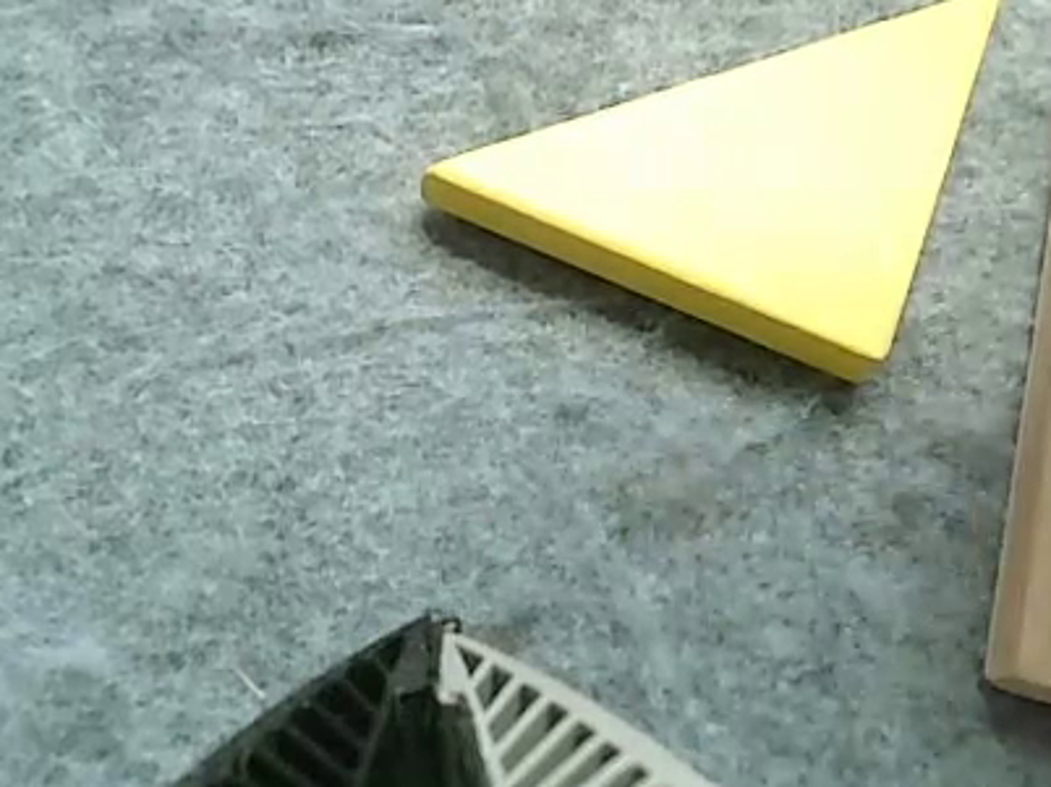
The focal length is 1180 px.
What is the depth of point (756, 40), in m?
0.183
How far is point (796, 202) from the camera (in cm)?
16.5
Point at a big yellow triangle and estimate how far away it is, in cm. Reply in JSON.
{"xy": [756, 194], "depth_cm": 16.5}
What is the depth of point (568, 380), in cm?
16.4
